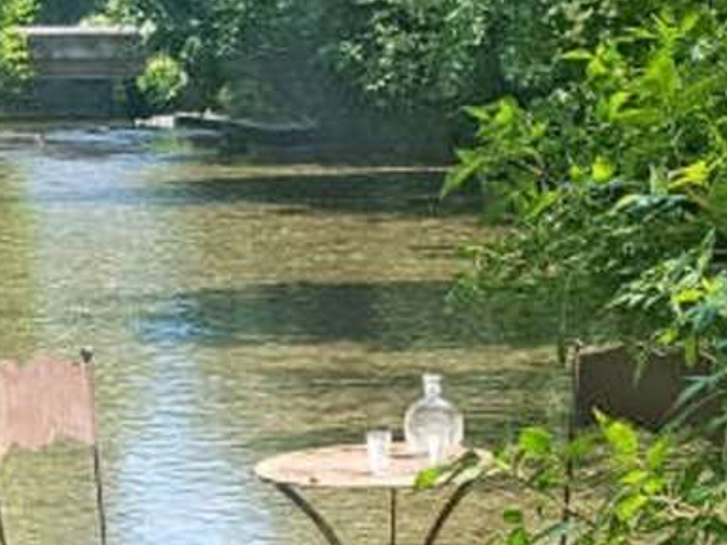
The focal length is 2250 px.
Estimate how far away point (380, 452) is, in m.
7.750
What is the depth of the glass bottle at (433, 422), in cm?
794.1
